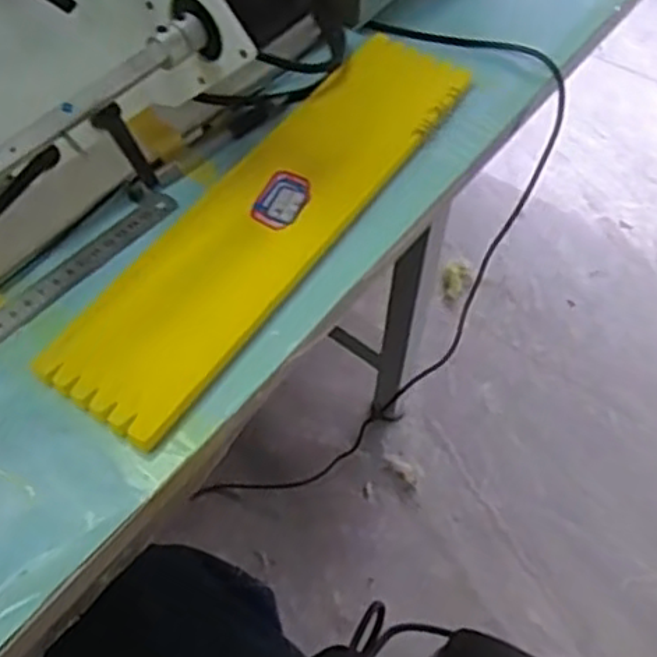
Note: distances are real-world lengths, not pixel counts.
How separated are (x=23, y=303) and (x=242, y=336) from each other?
0.131 m

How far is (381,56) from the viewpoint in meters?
0.585

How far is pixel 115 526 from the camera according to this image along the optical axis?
1.285ft

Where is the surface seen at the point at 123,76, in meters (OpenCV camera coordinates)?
(-0.102, -0.125, 0.395)

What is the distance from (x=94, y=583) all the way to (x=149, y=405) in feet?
0.292

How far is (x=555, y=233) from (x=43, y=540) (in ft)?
4.221

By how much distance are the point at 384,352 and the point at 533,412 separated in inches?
10.15

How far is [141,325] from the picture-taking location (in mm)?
437

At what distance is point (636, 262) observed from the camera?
147.3 cm

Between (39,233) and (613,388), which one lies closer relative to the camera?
(39,233)

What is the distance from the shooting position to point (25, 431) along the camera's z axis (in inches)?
16.44

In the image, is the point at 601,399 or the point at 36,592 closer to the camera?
the point at 36,592

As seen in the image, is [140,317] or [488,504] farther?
[488,504]

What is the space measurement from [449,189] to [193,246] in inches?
6.87

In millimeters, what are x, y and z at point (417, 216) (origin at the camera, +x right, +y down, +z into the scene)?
(57, -71, 516)

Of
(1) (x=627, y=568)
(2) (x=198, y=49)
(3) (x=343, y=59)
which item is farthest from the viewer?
(1) (x=627, y=568)

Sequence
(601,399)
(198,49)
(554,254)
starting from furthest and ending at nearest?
(554,254) > (601,399) > (198,49)

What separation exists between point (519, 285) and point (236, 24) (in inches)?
43.99

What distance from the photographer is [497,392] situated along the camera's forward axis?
130.4 centimetres

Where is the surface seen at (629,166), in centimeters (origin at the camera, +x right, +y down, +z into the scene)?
(60.3, -32.5, 163.4)

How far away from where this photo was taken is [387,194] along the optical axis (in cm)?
52.0

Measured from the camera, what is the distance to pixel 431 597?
43.52 inches

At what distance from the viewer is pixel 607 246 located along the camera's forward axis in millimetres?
1488
